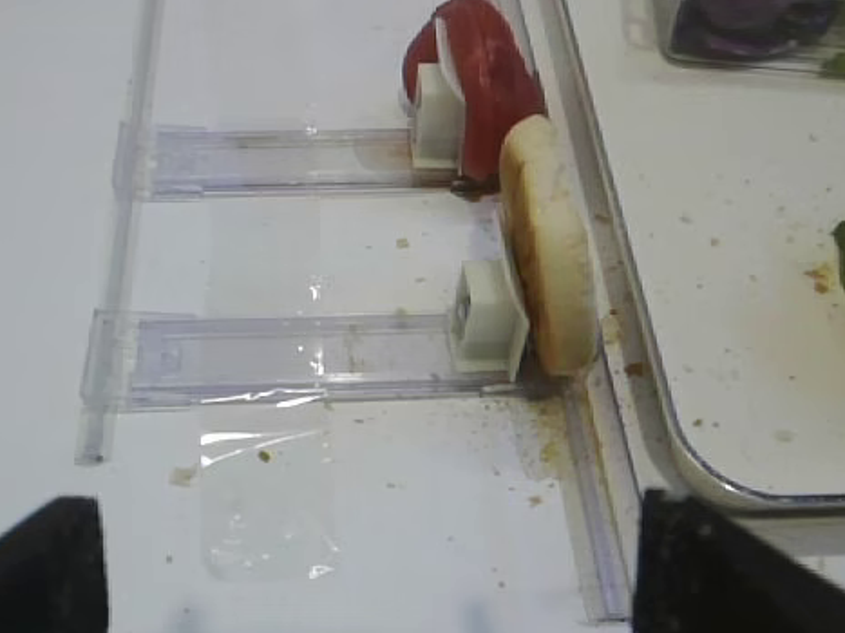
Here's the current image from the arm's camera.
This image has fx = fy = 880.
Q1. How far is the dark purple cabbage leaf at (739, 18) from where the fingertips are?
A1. roughly 384 millimetres

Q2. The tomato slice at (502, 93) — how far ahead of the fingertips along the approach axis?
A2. I'd say 244 millimetres.

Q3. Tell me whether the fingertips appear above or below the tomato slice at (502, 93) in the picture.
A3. In the picture, the fingertips are below the tomato slice at (502, 93).

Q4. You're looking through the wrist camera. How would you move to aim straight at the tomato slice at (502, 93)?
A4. Translate 53 millimetres to the right and 38 millimetres up.

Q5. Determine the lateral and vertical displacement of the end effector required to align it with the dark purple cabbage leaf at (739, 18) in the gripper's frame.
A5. To center the dark purple cabbage leaf at (739, 18) on the tool axis, the gripper moves 175 millimetres to the right and 61 millimetres up.

